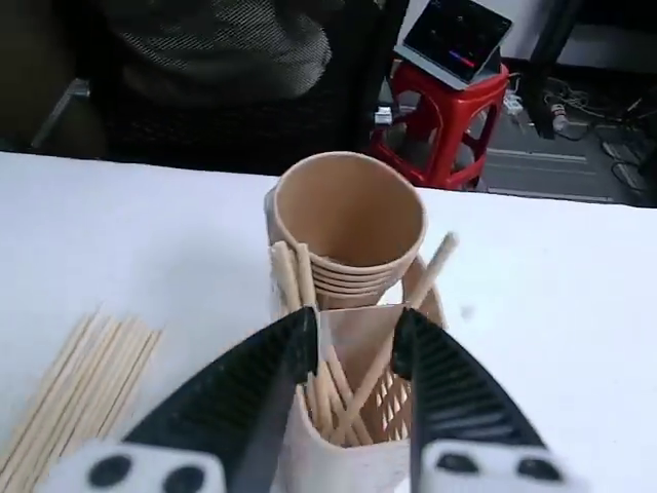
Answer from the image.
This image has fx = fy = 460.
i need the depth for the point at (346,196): Roughly 26.4 centimeters from the viewpoint.
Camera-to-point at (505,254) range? Around 44.9 centimeters.
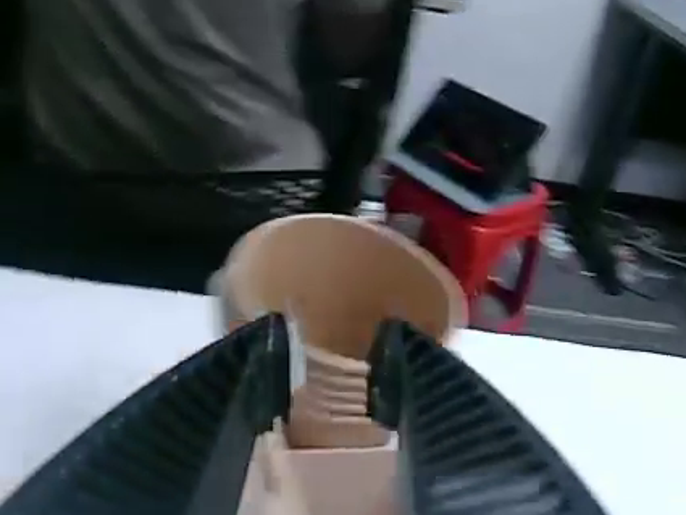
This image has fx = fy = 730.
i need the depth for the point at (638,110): Roughly 194.8 centimeters from the viewpoint.
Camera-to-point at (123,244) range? Around 79.7 centimeters.
